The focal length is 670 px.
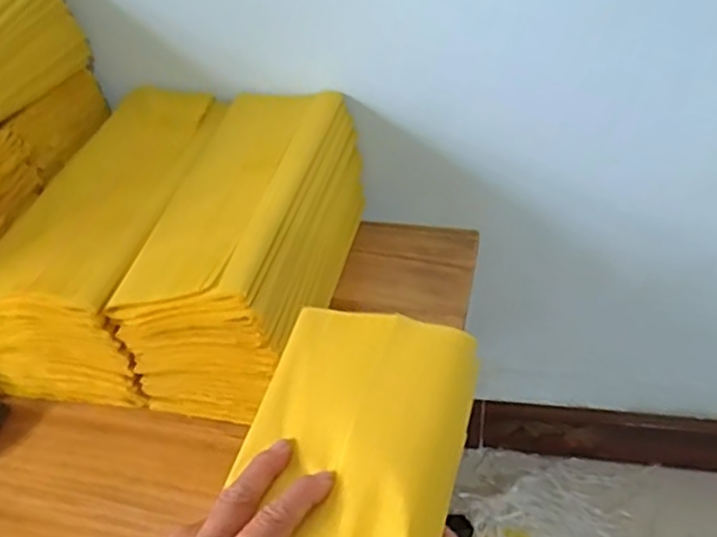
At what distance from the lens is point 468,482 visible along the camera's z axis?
3.291 ft

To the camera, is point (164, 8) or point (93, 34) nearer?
point (93, 34)

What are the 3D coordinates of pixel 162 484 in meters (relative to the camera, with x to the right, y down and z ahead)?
(-0.152, 0.168, 0.520)

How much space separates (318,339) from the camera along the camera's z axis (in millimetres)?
448

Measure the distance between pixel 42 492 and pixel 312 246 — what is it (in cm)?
28.8

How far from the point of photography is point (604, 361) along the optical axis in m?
0.896

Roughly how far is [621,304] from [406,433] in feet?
1.863

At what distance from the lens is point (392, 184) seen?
0.741 meters

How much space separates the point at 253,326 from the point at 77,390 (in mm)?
191

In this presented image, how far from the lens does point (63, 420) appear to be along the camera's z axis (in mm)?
565

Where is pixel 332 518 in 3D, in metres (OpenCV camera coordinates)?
(-0.014, 0.132, 0.354)

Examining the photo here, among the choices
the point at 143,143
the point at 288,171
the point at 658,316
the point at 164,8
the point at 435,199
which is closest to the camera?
the point at 288,171

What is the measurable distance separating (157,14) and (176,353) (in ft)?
3.456

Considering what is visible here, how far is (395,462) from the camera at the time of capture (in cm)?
36.9

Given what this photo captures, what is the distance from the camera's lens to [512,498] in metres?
0.946

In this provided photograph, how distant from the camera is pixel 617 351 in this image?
88.6 centimetres

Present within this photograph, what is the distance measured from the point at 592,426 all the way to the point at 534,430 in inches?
3.20

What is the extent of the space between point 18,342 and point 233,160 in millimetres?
238

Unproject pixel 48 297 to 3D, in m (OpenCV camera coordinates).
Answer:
(-0.228, 0.021, 0.491)

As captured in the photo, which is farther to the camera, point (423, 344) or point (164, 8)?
point (164, 8)

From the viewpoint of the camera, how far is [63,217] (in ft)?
1.886

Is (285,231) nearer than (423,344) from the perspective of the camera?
No

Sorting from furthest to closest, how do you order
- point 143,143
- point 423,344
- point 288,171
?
point 143,143, point 288,171, point 423,344
